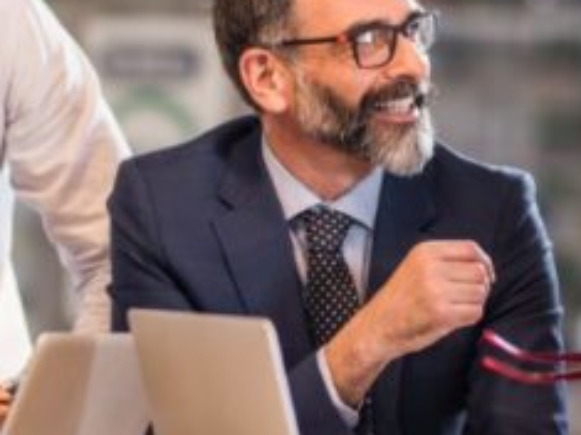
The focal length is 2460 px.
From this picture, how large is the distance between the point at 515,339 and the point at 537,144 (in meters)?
4.00

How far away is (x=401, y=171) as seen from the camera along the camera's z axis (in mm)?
3138

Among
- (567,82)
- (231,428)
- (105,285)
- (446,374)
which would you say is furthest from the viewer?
(567,82)

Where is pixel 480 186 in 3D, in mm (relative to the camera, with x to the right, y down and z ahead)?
(247, -40, 3203)

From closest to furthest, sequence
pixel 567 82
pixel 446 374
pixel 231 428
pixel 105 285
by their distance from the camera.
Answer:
pixel 231 428 < pixel 446 374 < pixel 105 285 < pixel 567 82

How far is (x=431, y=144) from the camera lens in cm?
319

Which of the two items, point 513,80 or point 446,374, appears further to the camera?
point 513,80

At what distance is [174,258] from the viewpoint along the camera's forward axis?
3.11 m

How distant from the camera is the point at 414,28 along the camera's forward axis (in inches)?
126

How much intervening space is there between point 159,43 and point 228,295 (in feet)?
14.0

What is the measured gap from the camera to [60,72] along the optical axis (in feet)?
12.4

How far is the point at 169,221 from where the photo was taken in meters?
3.13

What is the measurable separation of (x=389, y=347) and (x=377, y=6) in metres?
0.56

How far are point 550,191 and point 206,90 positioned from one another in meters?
1.03

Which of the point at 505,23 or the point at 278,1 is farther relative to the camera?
the point at 505,23

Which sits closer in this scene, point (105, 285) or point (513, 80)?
point (105, 285)

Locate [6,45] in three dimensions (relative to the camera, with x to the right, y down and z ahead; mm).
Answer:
(-429, -259, 3714)

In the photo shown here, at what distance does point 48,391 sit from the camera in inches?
98.5

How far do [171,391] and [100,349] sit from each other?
0.09m

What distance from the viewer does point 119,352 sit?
258 centimetres

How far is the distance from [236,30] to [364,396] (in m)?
0.58

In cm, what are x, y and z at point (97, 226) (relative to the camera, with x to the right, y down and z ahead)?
(-30, 1, 377)

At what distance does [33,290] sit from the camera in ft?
23.3
